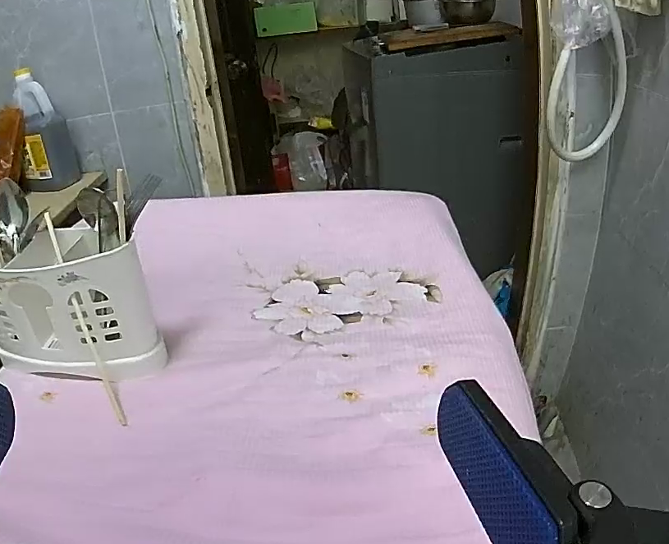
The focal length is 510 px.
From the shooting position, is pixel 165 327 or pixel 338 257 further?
pixel 338 257

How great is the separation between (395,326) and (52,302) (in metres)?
0.308

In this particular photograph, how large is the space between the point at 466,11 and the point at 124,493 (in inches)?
56.47

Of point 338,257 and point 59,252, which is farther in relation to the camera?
point 338,257

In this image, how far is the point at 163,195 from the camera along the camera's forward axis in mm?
995

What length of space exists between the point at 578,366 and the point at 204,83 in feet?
3.589

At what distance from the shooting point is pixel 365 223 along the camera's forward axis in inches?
25.71

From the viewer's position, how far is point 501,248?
151.5 centimetres

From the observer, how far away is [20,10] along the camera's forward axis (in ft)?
2.517

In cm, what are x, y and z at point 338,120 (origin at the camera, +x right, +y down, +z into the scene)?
(2.9, -58.0, 189.8)

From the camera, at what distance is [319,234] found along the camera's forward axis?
2.094 feet

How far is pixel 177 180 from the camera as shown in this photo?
980 millimetres

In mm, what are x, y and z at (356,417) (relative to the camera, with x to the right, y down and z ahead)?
(20, 109, 375)

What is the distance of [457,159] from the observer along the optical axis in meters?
1.361

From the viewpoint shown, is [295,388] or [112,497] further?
[295,388]

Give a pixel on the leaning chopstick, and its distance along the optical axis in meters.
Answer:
[107, 373], 0.418 meters

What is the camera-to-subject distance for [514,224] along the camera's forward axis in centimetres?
148.1

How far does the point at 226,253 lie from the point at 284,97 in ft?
5.062
